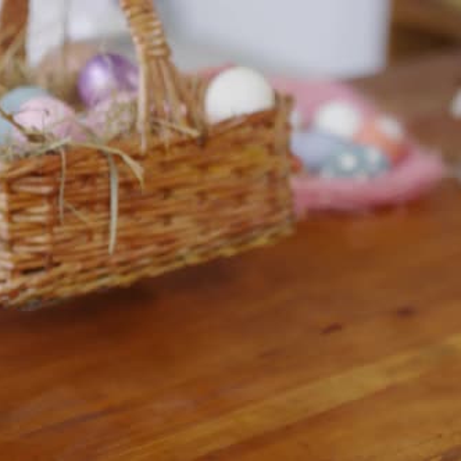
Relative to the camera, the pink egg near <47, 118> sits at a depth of 105.3 cm.
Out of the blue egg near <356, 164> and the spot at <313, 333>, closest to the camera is the spot at <313, 333>.
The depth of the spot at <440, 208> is 123.5 cm.
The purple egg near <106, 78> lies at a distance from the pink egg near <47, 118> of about 10.8 cm.
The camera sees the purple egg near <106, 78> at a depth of 114.6 cm.
